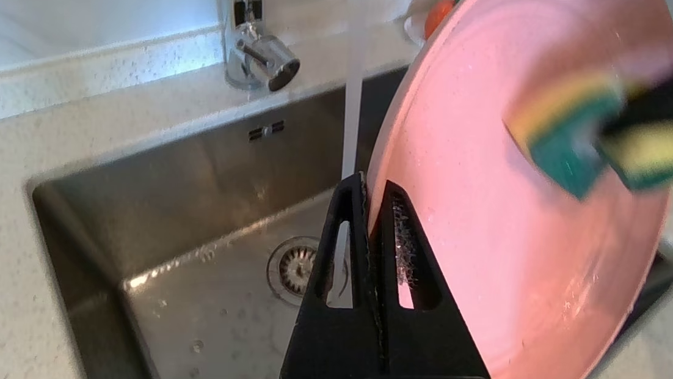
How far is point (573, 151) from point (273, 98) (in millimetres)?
354

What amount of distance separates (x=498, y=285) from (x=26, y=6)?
44.4 centimetres

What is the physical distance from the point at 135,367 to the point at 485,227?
15.80 inches

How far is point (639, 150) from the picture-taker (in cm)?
15.4

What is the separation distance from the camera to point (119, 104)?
428 millimetres

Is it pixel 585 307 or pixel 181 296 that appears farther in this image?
pixel 181 296

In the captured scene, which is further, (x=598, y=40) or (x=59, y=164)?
(x=59, y=164)

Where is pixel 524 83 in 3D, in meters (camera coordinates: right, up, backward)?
(0.082, 0.046, -0.177)

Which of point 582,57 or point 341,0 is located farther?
point 341,0

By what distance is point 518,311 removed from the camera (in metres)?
0.206

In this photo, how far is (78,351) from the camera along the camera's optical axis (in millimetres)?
270

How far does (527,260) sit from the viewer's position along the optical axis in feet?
0.675

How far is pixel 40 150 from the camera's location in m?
0.377

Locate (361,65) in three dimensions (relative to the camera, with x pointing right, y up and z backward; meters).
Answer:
(0.032, 0.165, -0.536)

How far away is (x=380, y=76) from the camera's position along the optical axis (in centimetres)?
53.6

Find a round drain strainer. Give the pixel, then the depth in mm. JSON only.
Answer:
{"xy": [295, 268], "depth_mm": 557}

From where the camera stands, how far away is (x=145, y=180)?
429mm

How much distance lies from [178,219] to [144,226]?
0.040 m
